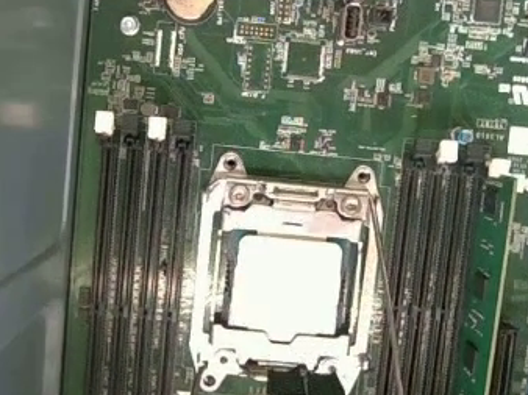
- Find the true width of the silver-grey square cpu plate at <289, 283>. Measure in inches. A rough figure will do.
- Roughly 2 in.
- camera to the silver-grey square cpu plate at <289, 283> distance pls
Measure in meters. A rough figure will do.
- Depth: 0.26 m.
